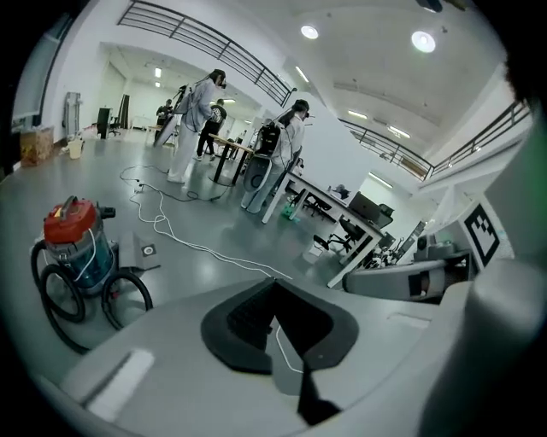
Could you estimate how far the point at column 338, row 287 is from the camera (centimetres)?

~124.7 cm

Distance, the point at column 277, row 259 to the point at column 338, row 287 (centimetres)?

~77.2 cm

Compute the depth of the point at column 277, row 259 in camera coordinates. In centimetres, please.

~124.1 cm

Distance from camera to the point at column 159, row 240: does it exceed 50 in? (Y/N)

N

